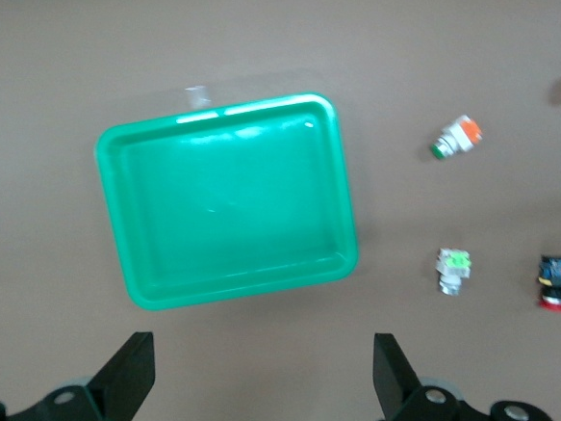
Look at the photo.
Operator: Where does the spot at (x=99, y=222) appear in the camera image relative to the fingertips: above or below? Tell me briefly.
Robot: The spot at (x=99, y=222) appears above the fingertips in the camera image.
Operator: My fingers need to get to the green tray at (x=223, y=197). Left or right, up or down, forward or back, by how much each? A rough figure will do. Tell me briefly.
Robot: Approximately 8cm left, 3cm up and 38cm forward.
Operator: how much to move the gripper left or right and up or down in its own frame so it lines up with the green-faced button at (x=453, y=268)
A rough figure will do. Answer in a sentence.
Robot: Move the gripper 25cm right and 7cm down.
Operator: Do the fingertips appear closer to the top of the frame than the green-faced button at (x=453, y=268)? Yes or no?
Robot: No.
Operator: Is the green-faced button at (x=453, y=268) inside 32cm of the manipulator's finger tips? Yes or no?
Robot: no
